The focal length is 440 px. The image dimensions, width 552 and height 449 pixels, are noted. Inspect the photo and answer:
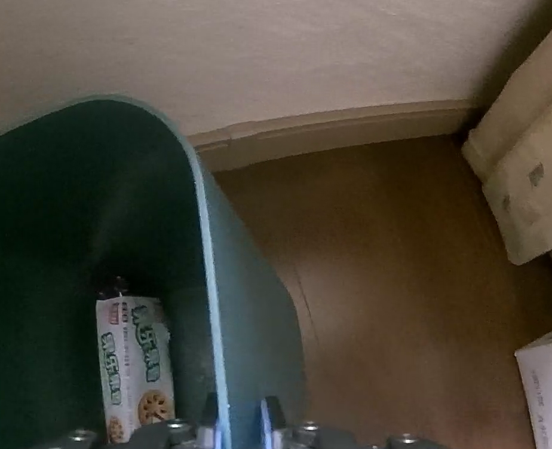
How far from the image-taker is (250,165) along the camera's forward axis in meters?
0.54

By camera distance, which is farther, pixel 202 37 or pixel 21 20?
pixel 202 37

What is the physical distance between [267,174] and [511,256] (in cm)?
36.2

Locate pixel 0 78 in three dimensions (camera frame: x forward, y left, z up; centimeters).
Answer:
(27.3, 20.2, 12.0)

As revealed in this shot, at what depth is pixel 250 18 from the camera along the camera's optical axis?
1.068 feet

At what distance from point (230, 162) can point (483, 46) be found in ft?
1.09

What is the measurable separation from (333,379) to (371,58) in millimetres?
345

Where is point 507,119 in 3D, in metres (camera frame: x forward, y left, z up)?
(0.493, -0.294, 0.141)

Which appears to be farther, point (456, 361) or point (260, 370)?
point (456, 361)

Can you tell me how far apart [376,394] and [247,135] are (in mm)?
322

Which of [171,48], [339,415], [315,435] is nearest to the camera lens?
[315,435]

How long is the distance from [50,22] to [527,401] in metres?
0.67

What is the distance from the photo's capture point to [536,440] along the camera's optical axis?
0.47 m

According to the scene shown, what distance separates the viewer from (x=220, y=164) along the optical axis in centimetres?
50.9

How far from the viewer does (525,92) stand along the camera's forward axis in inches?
17.40

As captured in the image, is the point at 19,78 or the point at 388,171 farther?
the point at 388,171

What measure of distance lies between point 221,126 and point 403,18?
8.55 inches

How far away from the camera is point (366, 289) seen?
0.51 metres

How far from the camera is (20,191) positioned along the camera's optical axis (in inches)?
8.01

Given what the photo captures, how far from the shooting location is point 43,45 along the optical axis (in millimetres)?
267

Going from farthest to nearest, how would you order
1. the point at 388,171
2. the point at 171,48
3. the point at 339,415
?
the point at 388,171 > the point at 339,415 > the point at 171,48

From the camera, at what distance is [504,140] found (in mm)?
518

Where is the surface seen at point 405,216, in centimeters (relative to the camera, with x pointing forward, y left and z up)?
(55.9, -16.9, 1.4)
